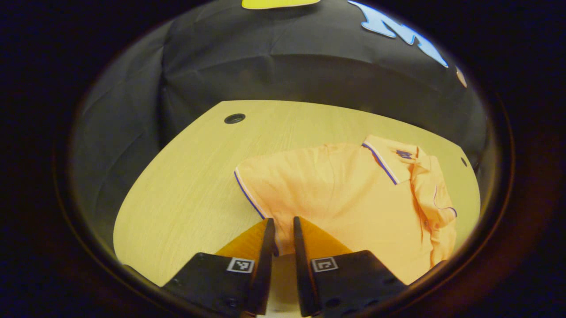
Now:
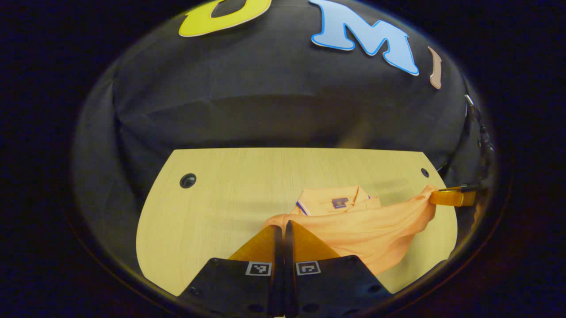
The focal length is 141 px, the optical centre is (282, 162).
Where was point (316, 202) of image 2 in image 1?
[383, 148]
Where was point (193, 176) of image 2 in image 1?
[242, 115]
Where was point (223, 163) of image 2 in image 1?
[276, 111]
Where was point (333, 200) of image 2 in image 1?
[398, 151]
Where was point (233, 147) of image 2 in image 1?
[287, 103]
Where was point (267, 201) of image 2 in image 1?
[328, 140]
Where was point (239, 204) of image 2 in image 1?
[293, 139]
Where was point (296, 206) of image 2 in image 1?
[363, 147]
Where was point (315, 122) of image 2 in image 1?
[372, 87]
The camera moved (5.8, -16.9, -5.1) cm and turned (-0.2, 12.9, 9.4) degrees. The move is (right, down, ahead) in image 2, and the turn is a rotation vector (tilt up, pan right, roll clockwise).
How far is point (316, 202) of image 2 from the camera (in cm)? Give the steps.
Match in image 1: (383, 148)
Lens distortion: too large to triangulate
Estimated depth ≈ 32.9 cm
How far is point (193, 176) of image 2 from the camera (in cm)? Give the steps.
Match in image 1: (242, 115)
Lens distortion: too large to triangulate
Estimated depth ≈ 38.4 cm
